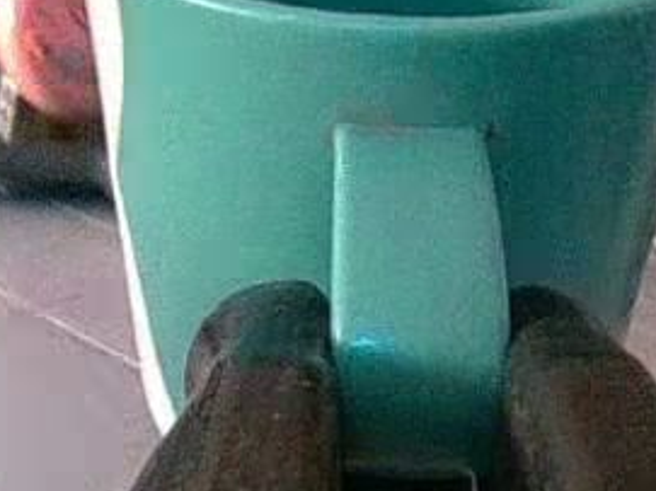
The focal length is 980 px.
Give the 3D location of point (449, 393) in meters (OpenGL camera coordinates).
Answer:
(0.010, -0.012, -0.079)

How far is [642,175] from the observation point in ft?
0.383

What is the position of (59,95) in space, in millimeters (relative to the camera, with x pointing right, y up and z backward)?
(-161, 90, -586)

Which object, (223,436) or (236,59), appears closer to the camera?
(223,436)

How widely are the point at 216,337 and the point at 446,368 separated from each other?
0.063 ft

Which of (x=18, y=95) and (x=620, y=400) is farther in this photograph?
(x=18, y=95)

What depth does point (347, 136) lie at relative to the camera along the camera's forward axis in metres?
0.097

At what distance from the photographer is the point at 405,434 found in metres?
0.080

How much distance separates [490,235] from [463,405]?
0.052ft

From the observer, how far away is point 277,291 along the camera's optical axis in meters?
0.090

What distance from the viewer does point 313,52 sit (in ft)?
0.315

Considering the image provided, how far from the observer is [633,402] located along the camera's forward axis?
0.071 meters

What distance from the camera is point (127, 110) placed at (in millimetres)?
120

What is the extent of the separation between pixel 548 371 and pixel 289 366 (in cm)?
2.0

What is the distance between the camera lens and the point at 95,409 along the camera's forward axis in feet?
1.075

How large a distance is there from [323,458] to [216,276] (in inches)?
2.07

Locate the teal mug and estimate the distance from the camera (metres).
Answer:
[415, 110], 0.097 metres

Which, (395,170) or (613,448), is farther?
(395,170)
